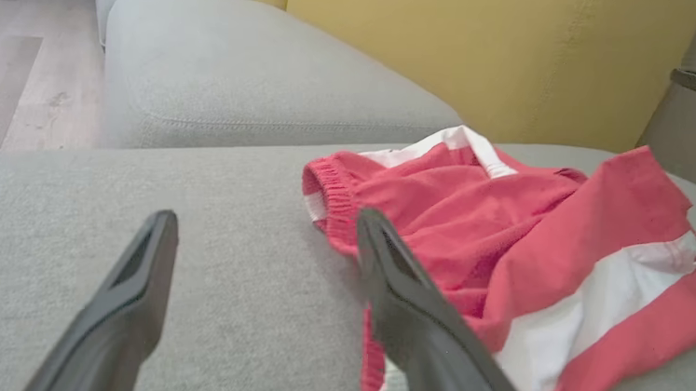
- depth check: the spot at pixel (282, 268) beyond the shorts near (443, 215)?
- No.
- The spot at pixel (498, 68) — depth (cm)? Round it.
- 82 centimeters from the camera.
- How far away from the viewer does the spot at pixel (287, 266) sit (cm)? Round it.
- 26 centimeters or so.
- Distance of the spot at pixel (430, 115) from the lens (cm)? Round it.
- Maybe 75 centimeters.
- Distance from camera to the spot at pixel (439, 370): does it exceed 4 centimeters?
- Yes.
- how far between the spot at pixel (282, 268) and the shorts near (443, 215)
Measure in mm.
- Somewhere around 108 millimeters.
